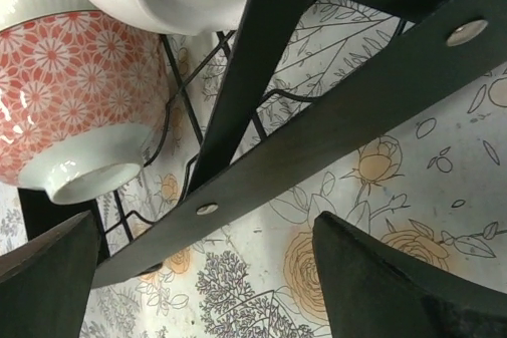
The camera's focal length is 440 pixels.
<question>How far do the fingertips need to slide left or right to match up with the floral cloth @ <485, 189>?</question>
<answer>3.5 inches right</answer>
